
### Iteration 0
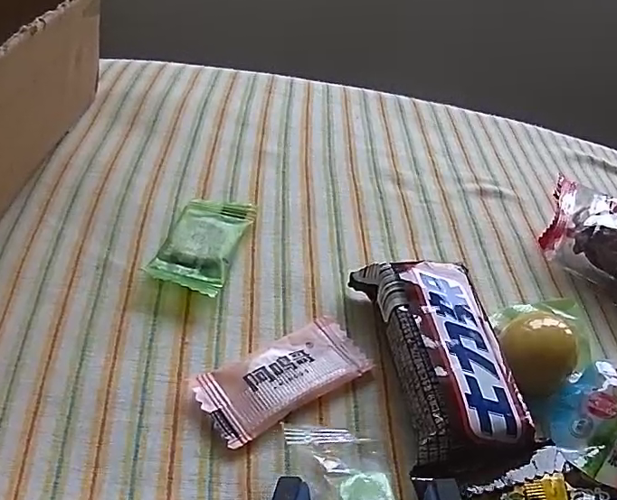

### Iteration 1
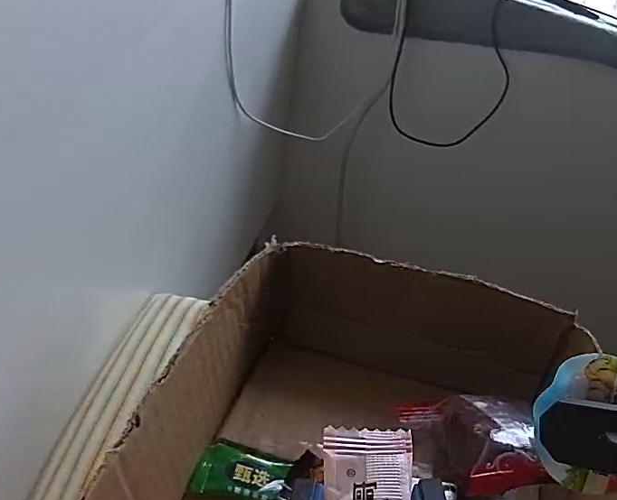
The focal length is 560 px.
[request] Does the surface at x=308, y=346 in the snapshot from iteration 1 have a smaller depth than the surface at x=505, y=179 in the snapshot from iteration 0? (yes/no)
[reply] no
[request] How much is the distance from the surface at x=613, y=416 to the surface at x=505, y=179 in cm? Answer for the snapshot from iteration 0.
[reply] 14.2 centimeters
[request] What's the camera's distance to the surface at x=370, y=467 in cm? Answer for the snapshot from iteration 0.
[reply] 13.0 centimeters
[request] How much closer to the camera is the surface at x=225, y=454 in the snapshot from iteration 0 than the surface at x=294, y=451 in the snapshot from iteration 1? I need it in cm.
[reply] 11.1 centimeters
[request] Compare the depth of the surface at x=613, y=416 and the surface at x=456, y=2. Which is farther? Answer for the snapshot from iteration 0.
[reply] the surface at x=456, y=2
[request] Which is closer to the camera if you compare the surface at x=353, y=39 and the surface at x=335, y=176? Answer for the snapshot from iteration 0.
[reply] the surface at x=335, y=176
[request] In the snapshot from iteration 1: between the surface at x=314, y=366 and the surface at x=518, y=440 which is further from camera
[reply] the surface at x=314, y=366
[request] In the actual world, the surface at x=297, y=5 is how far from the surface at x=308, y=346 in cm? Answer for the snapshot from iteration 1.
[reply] 43.3 centimeters
